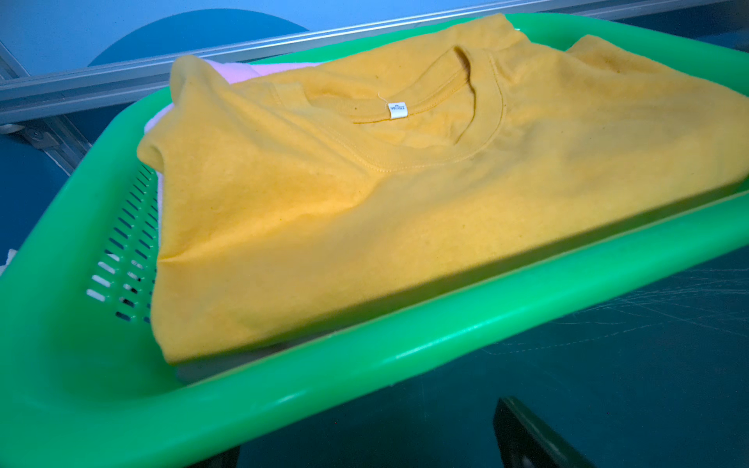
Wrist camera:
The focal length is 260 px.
Is the basket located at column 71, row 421 positioned less than 5 cm from the arm's fingertips? Return JSON.
Answer:
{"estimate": false}
